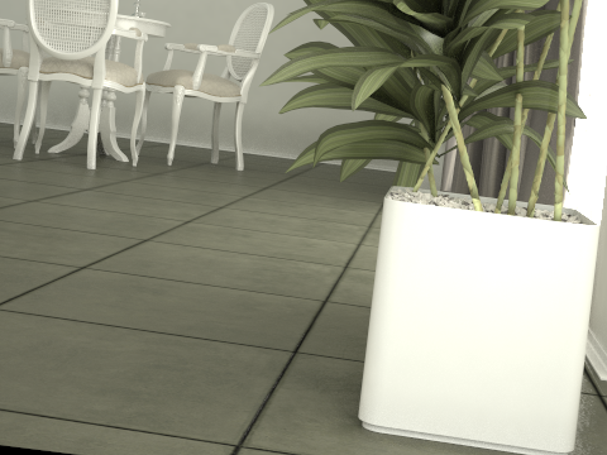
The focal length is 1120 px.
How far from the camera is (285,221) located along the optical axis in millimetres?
4405

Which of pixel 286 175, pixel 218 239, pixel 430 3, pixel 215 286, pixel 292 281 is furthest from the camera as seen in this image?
pixel 286 175

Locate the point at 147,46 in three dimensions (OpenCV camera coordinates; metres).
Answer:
(-1.25, -1.44, 8.84)

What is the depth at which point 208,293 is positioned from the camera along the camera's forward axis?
271cm

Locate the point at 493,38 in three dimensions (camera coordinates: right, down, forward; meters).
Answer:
(0.32, -0.32, 1.87)

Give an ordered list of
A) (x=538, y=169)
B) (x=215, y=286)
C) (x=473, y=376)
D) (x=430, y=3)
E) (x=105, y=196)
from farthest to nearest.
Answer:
(x=105, y=196), (x=215, y=286), (x=538, y=169), (x=473, y=376), (x=430, y=3)

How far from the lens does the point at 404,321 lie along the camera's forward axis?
172 centimetres

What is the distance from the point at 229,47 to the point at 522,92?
16.2 feet

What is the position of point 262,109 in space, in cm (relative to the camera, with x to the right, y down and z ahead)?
(-33, -93, 879)

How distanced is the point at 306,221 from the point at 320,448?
2872mm

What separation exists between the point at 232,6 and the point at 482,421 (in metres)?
7.35

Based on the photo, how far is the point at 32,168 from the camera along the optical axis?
17.6 ft

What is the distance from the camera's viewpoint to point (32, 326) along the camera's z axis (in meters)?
2.17

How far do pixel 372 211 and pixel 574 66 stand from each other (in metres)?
2.61

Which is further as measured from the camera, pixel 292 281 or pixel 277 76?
pixel 292 281

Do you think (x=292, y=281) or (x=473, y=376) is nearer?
(x=473, y=376)

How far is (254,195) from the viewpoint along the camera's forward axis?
17.6ft

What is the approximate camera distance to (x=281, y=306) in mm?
2663

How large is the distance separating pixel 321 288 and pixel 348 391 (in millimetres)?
1008

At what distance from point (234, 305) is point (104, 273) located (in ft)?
1.30

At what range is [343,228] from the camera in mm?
4427

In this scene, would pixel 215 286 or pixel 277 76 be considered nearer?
pixel 277 76

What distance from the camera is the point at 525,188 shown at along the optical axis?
105 inches
